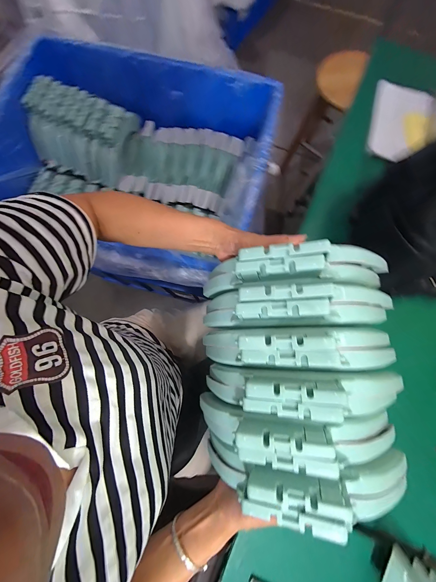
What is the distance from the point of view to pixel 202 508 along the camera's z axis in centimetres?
30.3

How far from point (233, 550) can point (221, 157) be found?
2.973ft

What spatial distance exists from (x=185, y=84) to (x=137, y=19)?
0.546 meters

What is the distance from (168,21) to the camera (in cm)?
86.7

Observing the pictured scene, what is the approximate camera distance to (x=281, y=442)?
0.770 ft

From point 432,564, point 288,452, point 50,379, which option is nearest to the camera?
point 50,379

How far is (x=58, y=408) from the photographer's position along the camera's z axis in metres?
0.200

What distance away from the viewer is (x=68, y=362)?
0.208m

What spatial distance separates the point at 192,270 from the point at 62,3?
42.44 inches

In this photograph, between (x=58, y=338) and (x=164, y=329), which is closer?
(x=58, y=338)

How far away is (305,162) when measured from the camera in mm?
1333

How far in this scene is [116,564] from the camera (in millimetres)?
199

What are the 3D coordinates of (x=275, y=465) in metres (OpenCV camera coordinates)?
(0.058, 0.178, 0.233)

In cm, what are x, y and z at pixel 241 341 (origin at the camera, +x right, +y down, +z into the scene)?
(2.6, 5.6, 25.1)

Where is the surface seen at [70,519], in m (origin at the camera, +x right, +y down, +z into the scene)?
(-0.116, 0.180, 0.180)

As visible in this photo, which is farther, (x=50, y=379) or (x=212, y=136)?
(x=212, y=136)

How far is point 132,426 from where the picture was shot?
253 millimetres

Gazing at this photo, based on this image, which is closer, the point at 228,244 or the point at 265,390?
the point at 265,390

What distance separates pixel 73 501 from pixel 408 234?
50.0 centimetres

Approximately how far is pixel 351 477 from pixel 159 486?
0.688ft

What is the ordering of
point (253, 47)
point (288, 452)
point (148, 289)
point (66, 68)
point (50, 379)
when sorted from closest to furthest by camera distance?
point (50, 379) < point (288, 452) < point (66, 68) < point (148, 289) < point (253, 47)

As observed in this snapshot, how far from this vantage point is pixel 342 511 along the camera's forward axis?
211 millimetres

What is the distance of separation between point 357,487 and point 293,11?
7.147 ft
